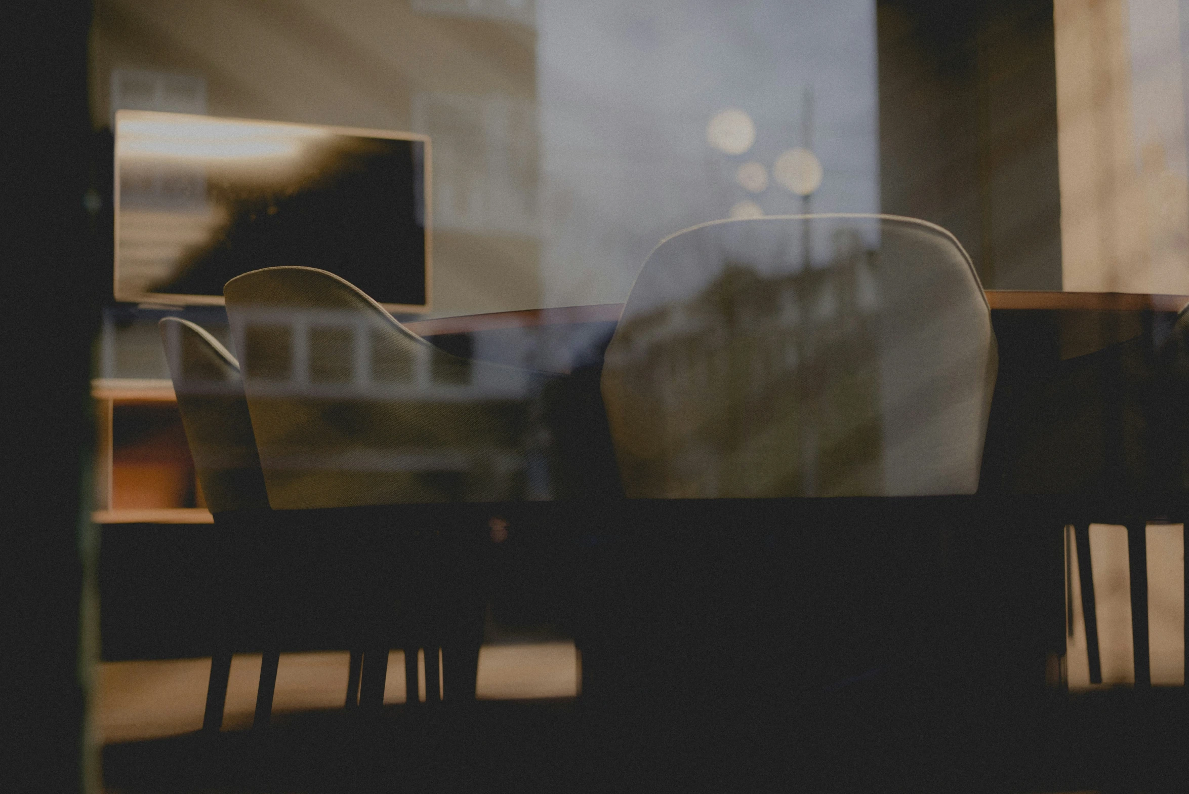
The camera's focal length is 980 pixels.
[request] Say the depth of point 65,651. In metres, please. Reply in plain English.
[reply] Relative to the camera, point 65,651 sits at a depth of 0.80 metres.
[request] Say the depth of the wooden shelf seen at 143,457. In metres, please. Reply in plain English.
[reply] Relative to the camera, the wooden shelf seen at 143,457 sits at a depth of 3.13 metres.
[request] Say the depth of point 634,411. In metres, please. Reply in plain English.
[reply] Relative to the camera, point 634,411 sits at a depth of 1.48 metres.
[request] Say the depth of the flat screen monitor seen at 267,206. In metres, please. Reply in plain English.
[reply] Relative to the camera, the flat screen monitor seen at 267,206 sits at a depth of 3.62 metres.
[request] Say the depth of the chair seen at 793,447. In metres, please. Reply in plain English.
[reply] Relative to the camera, the chair seen at 793,447 sits at a depth of 1.46 metres.
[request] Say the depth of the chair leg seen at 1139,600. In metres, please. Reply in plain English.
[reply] Relative to the camera, the chair leg seen at 1139,600 sits at a depth of 2.21 metres.
